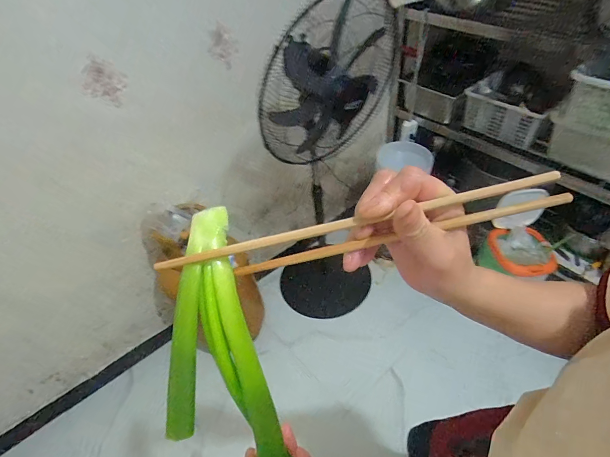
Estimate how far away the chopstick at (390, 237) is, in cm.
23.9
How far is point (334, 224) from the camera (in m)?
0.226
